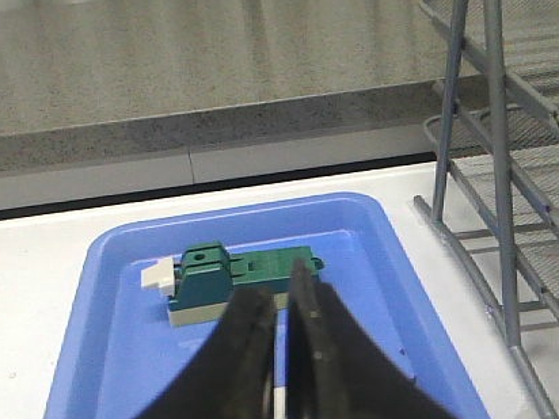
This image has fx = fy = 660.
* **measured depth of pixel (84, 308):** 0.52 m
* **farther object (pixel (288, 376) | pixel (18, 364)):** Pixel (18, 364)
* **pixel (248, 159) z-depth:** 0.72 m
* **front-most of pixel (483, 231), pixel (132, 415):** Pixel (132, 415)
